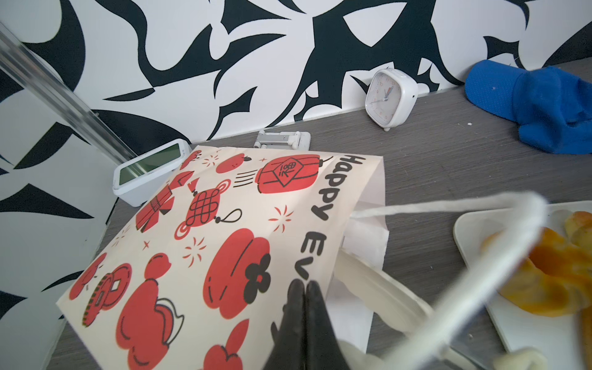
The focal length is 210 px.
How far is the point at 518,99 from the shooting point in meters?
0.383

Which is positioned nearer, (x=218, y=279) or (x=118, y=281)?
(x=218, y=279)

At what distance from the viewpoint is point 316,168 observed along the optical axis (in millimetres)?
156

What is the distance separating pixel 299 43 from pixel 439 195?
355mm

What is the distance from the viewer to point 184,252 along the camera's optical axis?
0.153 m

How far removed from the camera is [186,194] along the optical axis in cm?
19.7

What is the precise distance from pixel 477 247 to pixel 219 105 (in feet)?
1.686

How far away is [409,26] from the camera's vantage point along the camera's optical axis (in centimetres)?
40.2

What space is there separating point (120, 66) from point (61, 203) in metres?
0.255

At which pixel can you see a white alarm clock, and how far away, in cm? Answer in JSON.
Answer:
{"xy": [389, 96], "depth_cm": 39.2}

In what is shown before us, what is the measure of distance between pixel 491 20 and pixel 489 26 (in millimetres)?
11

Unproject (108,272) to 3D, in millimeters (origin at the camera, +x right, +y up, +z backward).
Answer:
(-162, -74, -171)

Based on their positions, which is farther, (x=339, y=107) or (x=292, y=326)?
(x=339, y=107)

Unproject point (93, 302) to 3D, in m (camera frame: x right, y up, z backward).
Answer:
(-0.161, -0.090, -0.158)

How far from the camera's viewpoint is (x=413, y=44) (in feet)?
1.402

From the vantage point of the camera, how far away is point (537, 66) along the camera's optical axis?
50.8 centimetres

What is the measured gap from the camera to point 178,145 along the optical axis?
1.327 feet
